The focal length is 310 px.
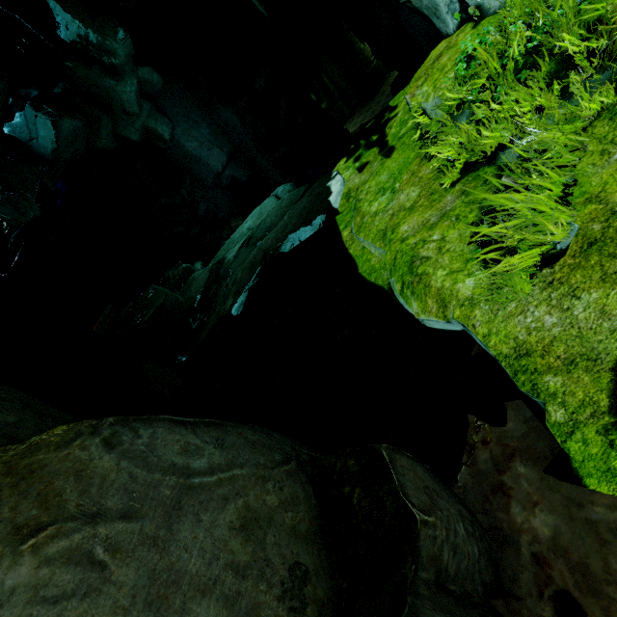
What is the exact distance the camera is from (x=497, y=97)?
2.74m

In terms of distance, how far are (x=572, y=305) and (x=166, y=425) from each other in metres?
2.55

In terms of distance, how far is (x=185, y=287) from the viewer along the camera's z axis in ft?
44.7

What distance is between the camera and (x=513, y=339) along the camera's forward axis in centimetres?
212

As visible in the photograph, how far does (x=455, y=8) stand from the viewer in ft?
12.1

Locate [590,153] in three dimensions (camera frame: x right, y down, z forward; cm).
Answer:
(197, -108, 215)

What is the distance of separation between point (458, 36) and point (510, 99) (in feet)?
6.48

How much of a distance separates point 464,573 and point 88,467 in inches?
73.6

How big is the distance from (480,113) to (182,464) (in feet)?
12.6

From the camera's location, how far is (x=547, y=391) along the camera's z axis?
1.86m

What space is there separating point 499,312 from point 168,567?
2.40 m

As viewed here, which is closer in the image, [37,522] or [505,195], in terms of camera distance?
[37,522]

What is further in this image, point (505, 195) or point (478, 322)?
point (478, 322)

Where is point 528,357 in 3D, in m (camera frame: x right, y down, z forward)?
(1.44, 0.32, 2.01)

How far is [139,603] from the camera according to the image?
1.09m

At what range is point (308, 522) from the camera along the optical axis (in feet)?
5.62

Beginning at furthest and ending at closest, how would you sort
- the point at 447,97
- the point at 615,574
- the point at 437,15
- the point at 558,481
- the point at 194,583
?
the point at 437,15
the point at 447,97
the point at 558,481
the point at 615,574
the point at 194,583

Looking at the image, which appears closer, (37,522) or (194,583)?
(37,522)

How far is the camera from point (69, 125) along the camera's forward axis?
46.2ft

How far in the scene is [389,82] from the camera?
28375mm

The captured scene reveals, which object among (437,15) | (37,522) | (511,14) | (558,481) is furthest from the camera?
(437,15)

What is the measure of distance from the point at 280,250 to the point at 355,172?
2.57 m

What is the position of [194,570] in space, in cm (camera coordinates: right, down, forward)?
(-46, 106, 125)
